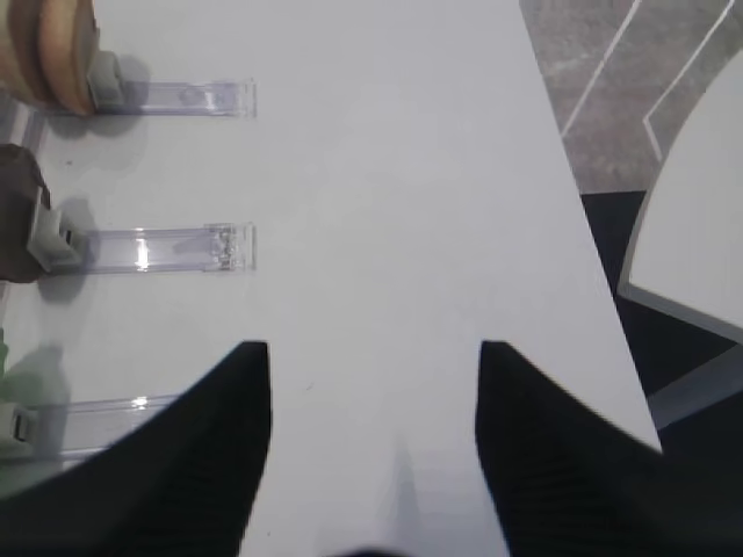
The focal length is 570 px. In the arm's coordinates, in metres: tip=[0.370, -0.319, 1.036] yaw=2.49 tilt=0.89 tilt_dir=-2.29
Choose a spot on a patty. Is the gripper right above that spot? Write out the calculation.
Patty: pixel (19, 222)
Going straight down, the gripper lands at: (337, 506)
Offset right in the picture ≈ -0.202 m
Offset up in the picture ≈ 0.154 m
Picture right, in the arm's axes = (cos(yaw), sin(yaw)) = (cos(2.49), sin(2.49)) = (-0.795, 0.606)
Picture up, in the arm's axes = (-sin(yaw), cos(yaw)) = (-0.606, -0.795)
Move = offset right × picture right + offset up × picture up = -0.202 × (-0.795, 0.606) + 0.154 × (-0.606, -0.795) = (0.067, -0.245) m
Target = tip + move = (0.370, -0.319) + (0.067, -0.245) = (0.437, -0.564) m
Length of the move = √(0.067² + (-0.245)²) = 0.254 m
Lined up (within 0.02 m)? 0.254 ≥ 0.02, so no
